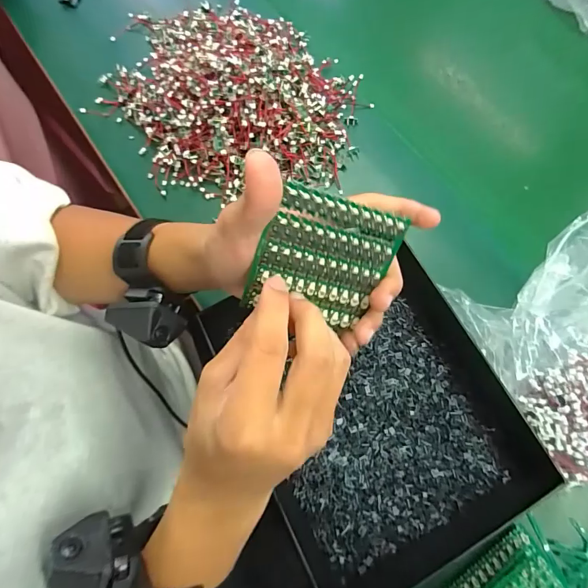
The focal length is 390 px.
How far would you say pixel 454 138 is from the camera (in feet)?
2.087

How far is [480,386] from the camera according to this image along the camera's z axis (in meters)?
0.326

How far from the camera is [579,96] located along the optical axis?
0.494 m

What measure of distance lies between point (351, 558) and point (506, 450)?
0.488 feet

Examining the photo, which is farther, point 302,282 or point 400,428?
point 400,428

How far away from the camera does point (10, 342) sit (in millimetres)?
267

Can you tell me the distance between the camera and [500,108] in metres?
0.576

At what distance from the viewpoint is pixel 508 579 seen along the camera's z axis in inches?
11.76

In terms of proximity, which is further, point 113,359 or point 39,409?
point 113,359

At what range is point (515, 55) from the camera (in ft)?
1.797

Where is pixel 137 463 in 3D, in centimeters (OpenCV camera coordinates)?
(-13.5, 14.5, 36.8)

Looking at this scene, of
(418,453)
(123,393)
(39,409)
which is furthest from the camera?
(123,393)

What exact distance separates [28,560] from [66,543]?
0.094ft

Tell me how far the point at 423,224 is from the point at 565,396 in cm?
18.3

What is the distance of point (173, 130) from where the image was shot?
1.447ft

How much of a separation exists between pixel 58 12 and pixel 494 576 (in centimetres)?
82.8

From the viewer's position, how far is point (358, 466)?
32.5 centimetres

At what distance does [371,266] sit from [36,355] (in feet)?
0.774

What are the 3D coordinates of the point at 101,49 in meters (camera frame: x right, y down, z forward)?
(-0.256, -0.330, 0.512)

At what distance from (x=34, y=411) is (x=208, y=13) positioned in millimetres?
513

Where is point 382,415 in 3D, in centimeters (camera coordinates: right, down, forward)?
(7.7, 10.1, 33.6)

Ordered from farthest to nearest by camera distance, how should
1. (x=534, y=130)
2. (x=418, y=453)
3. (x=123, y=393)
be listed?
(x=534, y=130) > (x=123, y=393) > (x=418, y=453)

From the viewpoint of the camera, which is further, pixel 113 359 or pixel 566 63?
pixel 566 63
